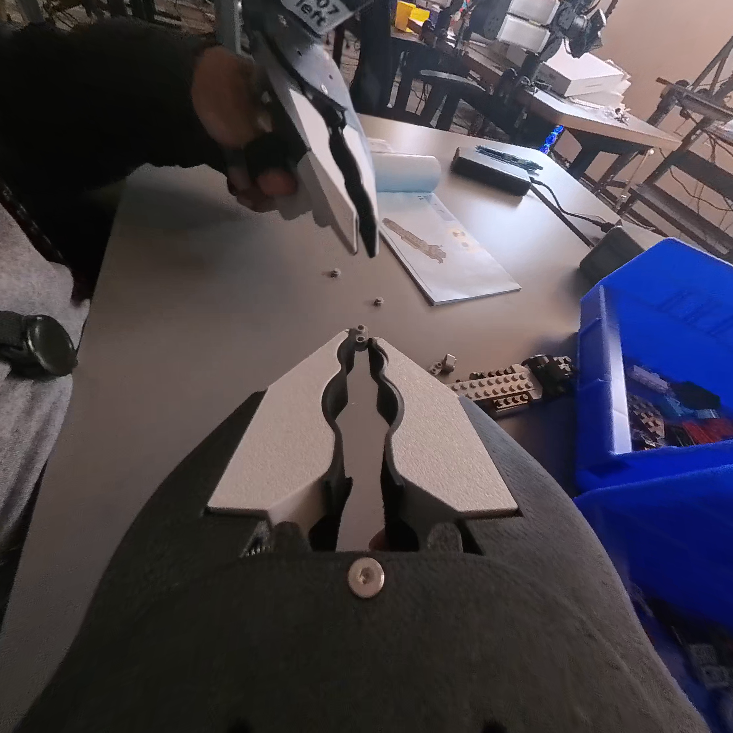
[request] Determine whether the point at x=246, y=396 is positioned at a distance of less than 20 inches from the camera. True or false?
[reply] True
[request] At what distance from the camera does the point at x=651, y=85 appear? Use a full sentence.
[reply] Relative to the camera, the point at x=651, y=85 sits at a depth of 117.1 inches.
[request] How much is the distance from the point at x=2, y=155 to the point at x=536, y=408? Use a full sentence.
[reply] The distance of the point at x=2, y=155 from the point at x=536, y=408 is about 17.2 inches.
